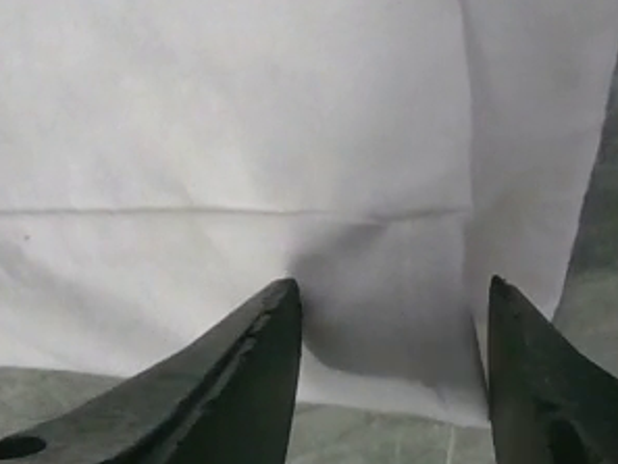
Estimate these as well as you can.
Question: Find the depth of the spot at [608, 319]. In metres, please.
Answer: 0.158 m from the camera.

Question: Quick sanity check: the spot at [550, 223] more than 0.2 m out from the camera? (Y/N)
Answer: N

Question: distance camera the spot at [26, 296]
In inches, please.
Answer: Maybe 7.1 in.

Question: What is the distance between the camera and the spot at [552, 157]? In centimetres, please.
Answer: 14.1 cm or so.

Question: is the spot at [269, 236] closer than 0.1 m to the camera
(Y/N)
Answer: N

